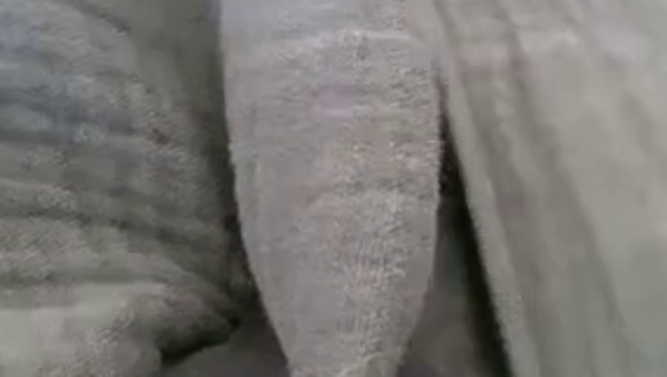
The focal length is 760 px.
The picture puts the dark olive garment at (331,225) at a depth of 8.5 centimeters.
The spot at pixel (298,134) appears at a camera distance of 8.9 centimeters.
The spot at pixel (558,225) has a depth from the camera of 10.3 centimeters.
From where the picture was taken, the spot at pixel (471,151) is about 10.4 centimeters away.
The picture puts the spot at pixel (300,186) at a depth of 8.7 centimeters.
